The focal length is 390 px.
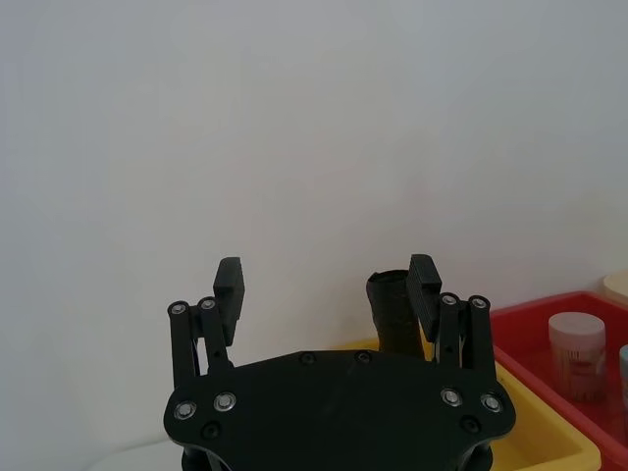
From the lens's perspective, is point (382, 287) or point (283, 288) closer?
point (382, 287)

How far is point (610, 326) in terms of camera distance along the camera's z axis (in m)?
0.455

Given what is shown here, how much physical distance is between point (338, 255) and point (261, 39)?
9.59 inches

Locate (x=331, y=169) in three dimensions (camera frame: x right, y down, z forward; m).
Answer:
(0.020, -0.075, 0.432)

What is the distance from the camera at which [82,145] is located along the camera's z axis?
0.379 metres

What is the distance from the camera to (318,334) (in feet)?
1.480

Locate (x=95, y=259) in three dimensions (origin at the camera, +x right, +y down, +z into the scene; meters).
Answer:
(-0.224, 0.024, 0.395)

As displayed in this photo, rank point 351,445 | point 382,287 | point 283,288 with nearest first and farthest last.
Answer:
1. point 351,445
2. point 382,287
3. point 283,288

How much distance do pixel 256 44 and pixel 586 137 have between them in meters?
0.427

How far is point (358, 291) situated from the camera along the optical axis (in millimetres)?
453

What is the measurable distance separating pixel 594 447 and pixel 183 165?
1.393 feet

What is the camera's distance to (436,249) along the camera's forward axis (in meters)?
0.468

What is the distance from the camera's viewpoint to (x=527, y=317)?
49.2 centimetres

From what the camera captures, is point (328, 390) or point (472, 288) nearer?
point (328, 390)

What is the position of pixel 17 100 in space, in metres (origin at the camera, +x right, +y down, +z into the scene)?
(-0.281, -0.129, 0.363)

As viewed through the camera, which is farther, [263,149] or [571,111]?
[571,111]

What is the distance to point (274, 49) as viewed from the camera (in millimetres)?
398

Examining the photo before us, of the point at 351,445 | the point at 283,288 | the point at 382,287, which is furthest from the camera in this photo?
the point at 283,288

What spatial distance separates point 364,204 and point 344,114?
0.103m

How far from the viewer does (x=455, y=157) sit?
0.461 m

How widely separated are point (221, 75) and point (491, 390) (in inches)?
14.97

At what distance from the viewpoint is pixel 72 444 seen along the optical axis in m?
0.407

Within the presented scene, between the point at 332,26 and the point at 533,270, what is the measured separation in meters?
0.386
